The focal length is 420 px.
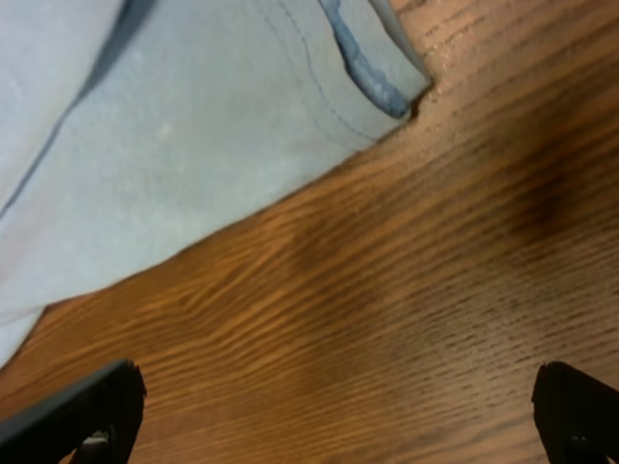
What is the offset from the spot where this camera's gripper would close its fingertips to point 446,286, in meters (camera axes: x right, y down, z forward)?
(0.040, -0.016, 0.042)

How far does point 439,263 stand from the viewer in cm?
13.6

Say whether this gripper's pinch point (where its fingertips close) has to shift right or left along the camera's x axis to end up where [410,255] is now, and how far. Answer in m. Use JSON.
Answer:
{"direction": "right", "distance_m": 0.028}

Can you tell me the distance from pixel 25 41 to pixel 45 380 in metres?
0.175

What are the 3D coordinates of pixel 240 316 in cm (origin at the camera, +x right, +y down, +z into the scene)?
(-2.8, 3.5, 17.4)

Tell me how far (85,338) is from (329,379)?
129 millimetres

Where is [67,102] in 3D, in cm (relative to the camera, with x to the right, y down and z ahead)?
(-9.7, -5.2, 17.4)

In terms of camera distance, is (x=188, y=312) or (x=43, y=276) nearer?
(x=188, y=312)

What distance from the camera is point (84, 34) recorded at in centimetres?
16.1

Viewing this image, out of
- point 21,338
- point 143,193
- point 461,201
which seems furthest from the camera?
point 21,338

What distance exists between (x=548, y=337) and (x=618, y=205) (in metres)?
0.046

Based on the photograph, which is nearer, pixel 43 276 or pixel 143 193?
pixel 143 193

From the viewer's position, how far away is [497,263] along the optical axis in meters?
0.128

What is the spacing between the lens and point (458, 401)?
148mm

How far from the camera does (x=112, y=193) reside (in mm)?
179

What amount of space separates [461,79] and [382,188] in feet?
0.132

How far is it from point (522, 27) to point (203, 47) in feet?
0.329

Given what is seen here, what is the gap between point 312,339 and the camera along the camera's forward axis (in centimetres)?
16.4

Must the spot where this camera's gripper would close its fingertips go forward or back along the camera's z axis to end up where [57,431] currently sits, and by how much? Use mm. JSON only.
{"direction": "back", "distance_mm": 24}

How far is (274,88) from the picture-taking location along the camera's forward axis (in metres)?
0.138

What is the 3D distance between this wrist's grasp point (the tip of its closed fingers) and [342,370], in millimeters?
71

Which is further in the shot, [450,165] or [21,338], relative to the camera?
[21,338]

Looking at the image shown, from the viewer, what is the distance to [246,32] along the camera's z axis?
137 mm

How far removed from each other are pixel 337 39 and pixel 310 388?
131 mm

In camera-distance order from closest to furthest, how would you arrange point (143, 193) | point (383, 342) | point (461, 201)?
point (461, 201) < point (383, 342) < point (143, 193)

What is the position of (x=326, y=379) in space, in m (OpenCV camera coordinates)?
(0.007, 0.059, 0.167)

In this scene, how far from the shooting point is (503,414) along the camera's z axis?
143 millimetres
